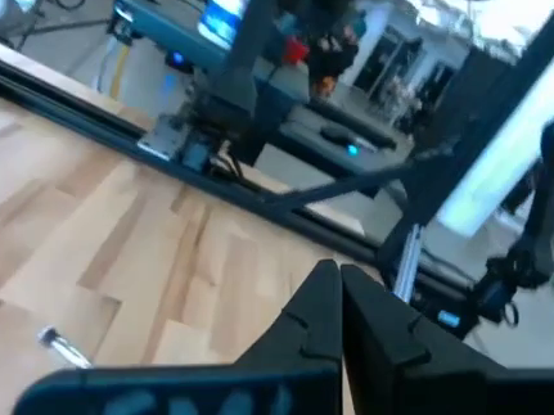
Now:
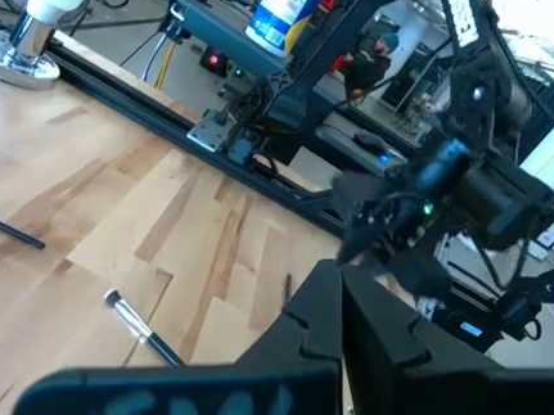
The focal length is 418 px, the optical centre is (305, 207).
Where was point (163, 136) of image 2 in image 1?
[112, 147]
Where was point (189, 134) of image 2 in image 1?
[140, 143]
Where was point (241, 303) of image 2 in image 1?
[199, 324]
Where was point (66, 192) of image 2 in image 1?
out of view
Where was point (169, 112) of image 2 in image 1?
[117, 120]
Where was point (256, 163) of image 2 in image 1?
[215, 168]
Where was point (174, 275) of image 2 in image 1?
[123, 301]
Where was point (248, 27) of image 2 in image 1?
[200, 24]
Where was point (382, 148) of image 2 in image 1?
[349, 138]
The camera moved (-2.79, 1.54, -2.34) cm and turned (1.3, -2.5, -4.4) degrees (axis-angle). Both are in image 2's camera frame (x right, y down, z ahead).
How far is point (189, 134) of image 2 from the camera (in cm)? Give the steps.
In image 1: (140, 143)
Lens distortion: small
Corrected for the turn = (140, 143) rotated by (-1.3, 2.5, 4.4) degrees = (166, 142)
Parallax in x = 166 − 189 = -23 px
Pixels from centre = 166 − 305 = -139 px
Depth = (focal length × move right − pixels from centre × move ahead) ÷ parallax = (418 × (-2.79) − (-139) × (-2.34)) ÷ (-23) = (-1166.22 − 325.26) ÷ (-23) = -1491.48 ÷ (-23) = 64.8 cm
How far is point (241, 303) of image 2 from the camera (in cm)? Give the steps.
In image 1: (199, 324)
Lens distortion: small
Corrected for the turn = (199, 324) rotated by (-1.3, 2.5, 4.4) degrees = (209, 325)
Parallax in x = 209 − 241 = -32 px
Pixels from centre = 209 − 305 = -96 px
Depth = (focal length × move right − pixels from centre × move ahead) ÷ parallax = (418 × (-2.79) − (-96) × (-2.34)) ÷ (-32) = (-1166.22 − 224.64) ÷ (-32) = -1390.86 ÷ (-32) = 43.5 cm
